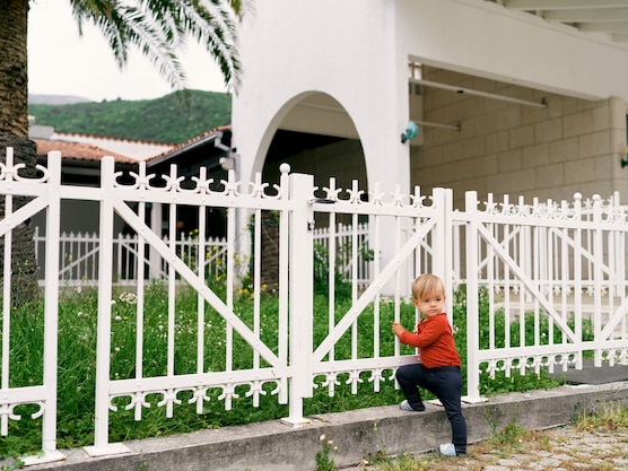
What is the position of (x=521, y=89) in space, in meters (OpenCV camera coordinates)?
(3.93, -2.76, 13.24)

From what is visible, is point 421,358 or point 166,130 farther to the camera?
point 166,130

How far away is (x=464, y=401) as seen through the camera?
432 cm

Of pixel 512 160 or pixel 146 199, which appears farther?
pixel 512 160

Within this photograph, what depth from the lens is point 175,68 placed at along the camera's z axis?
10257 mm

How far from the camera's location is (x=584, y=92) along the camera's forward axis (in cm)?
1166

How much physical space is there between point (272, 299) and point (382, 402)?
3.76 metres

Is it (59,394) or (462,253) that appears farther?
(462,253)

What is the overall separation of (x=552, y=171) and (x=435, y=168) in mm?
2987

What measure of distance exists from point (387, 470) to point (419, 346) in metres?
0.74

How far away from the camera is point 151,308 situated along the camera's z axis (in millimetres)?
5296

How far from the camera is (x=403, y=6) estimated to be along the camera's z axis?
388 inches

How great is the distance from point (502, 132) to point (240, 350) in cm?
1023

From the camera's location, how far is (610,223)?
544cm

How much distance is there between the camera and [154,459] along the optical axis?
3120mm

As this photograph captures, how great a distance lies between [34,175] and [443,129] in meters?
10.4

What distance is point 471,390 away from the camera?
4.37m

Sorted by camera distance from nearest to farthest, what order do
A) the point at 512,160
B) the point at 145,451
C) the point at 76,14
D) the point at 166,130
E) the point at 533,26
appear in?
the point at 145,451
the point at 76,14
the point at 533,26
the point at 512,160
the point at 166,130

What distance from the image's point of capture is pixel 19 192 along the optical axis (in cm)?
308

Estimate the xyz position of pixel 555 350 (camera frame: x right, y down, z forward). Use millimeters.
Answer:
(1709, 816, 4944)

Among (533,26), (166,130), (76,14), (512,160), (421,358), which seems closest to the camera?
(421,358)

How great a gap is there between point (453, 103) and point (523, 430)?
11.2 metres

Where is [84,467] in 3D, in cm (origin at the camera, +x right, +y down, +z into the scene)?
(-97, 98, 298)
